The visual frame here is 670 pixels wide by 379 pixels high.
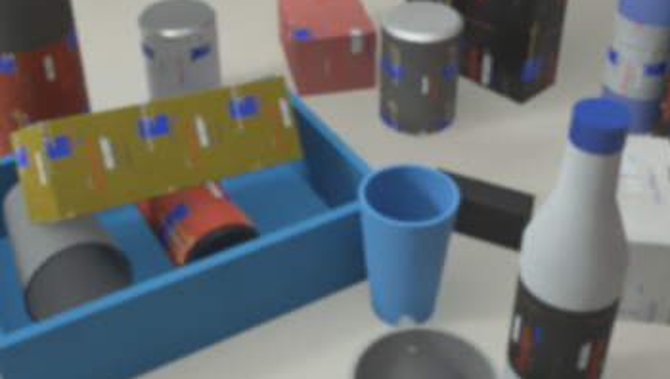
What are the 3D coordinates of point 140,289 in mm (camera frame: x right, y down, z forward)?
(-128, 66, 600)

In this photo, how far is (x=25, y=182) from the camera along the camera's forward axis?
0.64 meters

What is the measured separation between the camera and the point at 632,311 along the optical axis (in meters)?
0.68

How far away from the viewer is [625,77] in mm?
834

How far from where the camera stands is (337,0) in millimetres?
941

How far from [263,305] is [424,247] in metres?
0.13

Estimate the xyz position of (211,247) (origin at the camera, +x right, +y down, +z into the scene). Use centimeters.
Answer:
(-9.0, 4.2, 66.0)

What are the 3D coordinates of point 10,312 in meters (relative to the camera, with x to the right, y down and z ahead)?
(-0.245, 0.093, 0.682)

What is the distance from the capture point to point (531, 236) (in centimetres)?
53.5

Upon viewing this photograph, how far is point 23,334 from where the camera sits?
57.0cm

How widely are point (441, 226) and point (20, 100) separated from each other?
0.35 m

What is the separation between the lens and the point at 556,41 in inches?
35.24

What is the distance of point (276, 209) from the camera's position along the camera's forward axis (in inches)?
30.55

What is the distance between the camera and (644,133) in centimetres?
86.4
